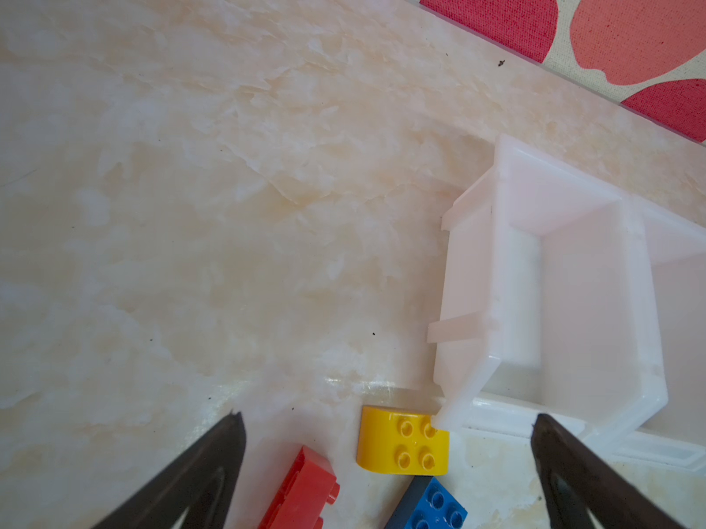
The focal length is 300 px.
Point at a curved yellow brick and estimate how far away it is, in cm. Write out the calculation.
Pixel: (400, 445)
Edge pixels: (359, 438), (449, 447)
Size in pixels = √((449 − 359)² + (447 − 438)²) = 90 px
True size ≈ 5.9 cm
Distance = focal length × true size / size in pixels = 300 × 5.9 / 90 = 19.7 cm
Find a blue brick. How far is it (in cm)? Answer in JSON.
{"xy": [427, 509], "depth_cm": 17.9}
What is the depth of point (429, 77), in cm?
30.9
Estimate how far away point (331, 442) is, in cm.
19.0
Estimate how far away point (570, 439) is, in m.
0.078
